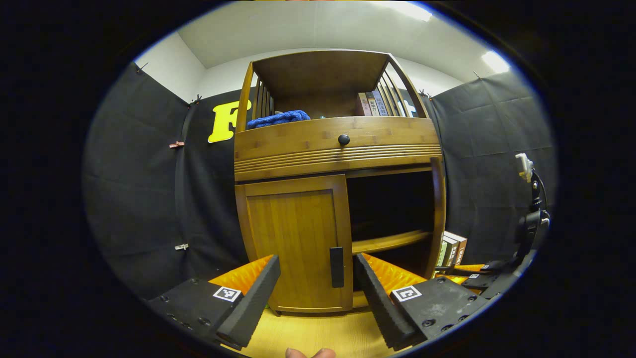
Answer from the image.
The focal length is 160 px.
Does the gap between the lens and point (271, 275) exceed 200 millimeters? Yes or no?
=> no
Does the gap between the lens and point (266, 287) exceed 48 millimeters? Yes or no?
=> yes
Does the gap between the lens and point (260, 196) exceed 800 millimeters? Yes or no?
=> no
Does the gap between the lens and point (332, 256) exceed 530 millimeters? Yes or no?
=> no
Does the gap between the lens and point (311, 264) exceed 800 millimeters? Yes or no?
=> no
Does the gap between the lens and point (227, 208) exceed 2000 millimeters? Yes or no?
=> no
